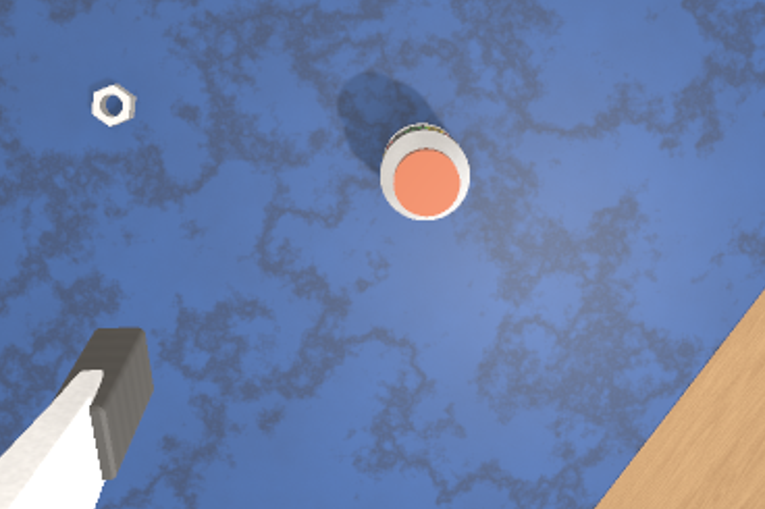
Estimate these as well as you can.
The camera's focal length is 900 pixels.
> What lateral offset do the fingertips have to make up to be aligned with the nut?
Something like 0.17 m to the left.
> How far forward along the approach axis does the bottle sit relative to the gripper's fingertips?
Close to 0.26 m.
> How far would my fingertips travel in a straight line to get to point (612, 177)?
Looks like 0.38 m.
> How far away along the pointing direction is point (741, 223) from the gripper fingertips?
Roughly 0.34 m ahead of the tips.
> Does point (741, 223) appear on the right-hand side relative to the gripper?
yes
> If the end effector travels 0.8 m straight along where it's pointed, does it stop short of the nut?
no
